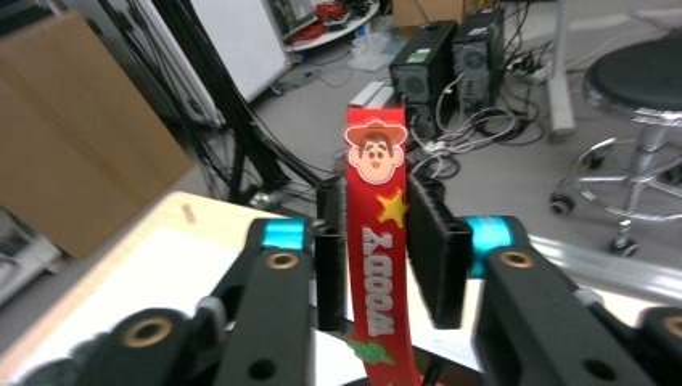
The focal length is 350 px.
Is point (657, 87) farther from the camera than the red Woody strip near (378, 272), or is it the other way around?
point (657, 87)
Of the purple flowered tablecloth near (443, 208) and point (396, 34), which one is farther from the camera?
not in the image
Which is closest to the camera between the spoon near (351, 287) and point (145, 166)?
spoon not visible
